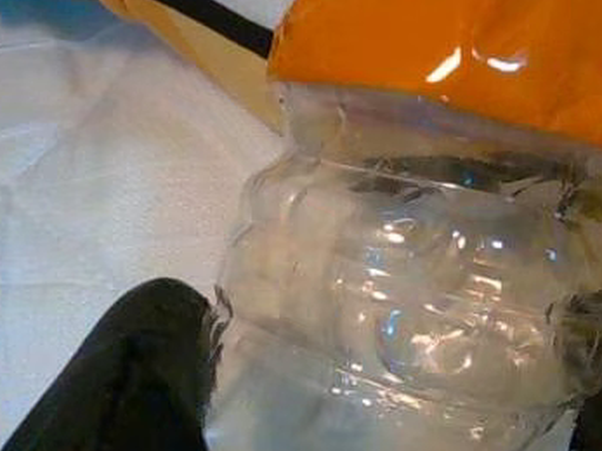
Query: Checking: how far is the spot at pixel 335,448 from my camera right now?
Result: 7.6 centimeters
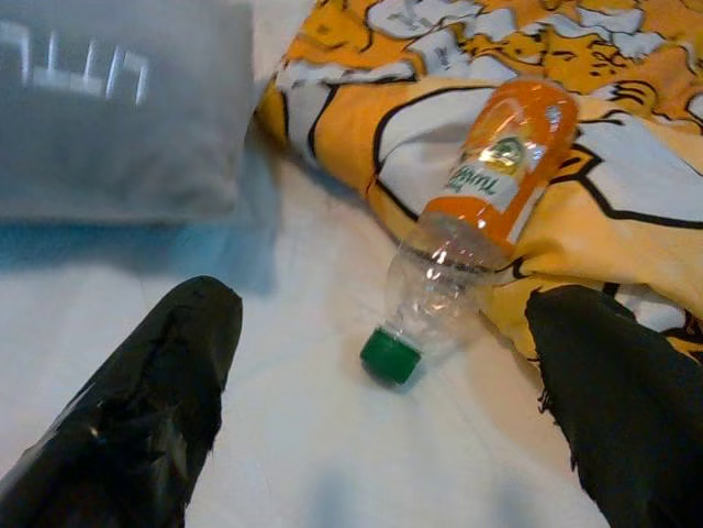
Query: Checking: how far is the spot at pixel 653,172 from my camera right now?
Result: 26.0 centimeters
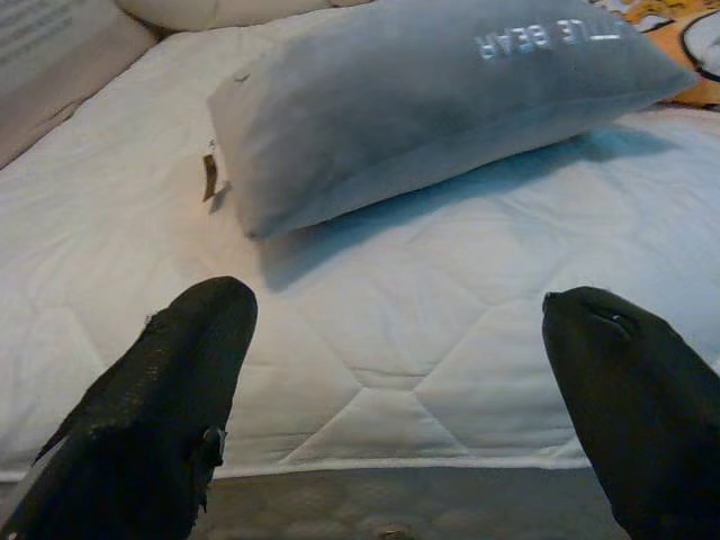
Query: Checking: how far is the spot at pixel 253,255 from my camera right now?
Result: 42.4 centimeters
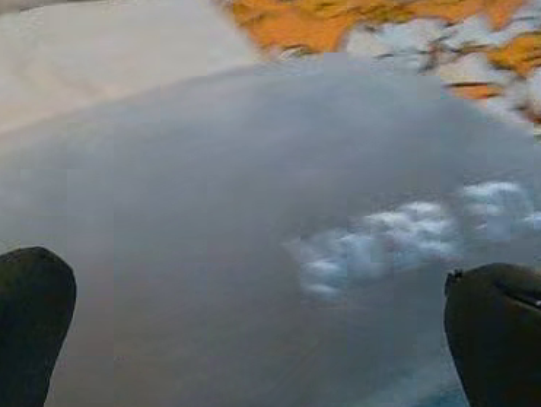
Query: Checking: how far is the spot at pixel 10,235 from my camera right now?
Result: 19.7 centimeters
